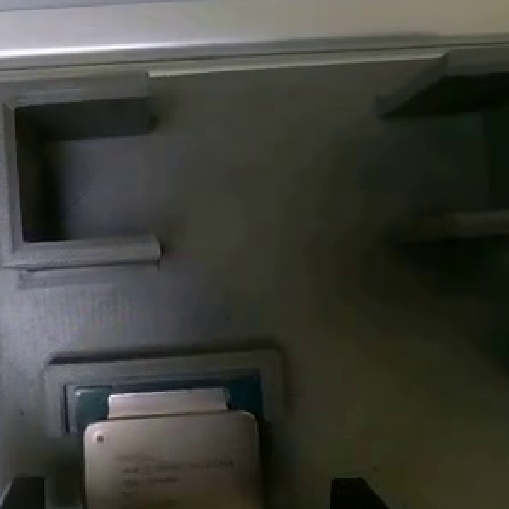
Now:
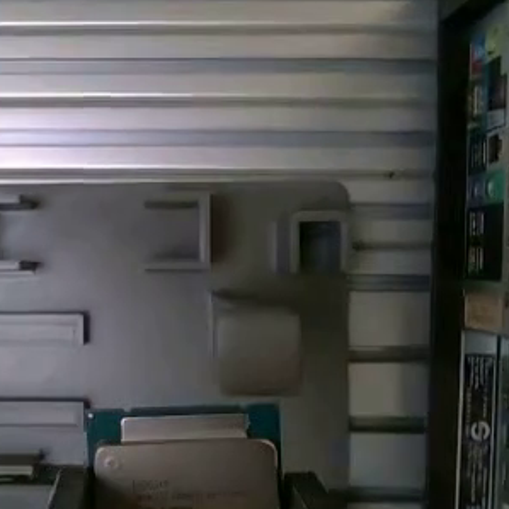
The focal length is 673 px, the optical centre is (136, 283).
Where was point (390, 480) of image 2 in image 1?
out of view
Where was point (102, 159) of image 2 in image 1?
[282, 20]
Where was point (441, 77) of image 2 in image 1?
out of view
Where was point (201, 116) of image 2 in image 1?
out of view
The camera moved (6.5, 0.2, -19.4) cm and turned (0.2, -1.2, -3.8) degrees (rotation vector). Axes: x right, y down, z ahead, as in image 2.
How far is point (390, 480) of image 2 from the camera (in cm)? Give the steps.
In image 1: out of view, so can't triangulate
Estimated depth ≈ 36.9 cm
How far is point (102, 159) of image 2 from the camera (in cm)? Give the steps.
In image 1: (282, 20)
Lens distortion: small
Without the rotation = (282, 20) rotated by (-0.2, 1.2, 3.8) degrees = (314, 32)
Disparity in x = 314 − 102 = 212 px
Pixels from centre = 314 − 136 = 178 px
Depth = (focal length × move right − pixels from centre × move ahead) ÷ disparity = (673 × 6.5 − 178 × (-19.4)) ÷ 212 = (4374.5 − (-3453.2)) ÷ 212 = 7827.7 ÷ 212 = 36.9 cm
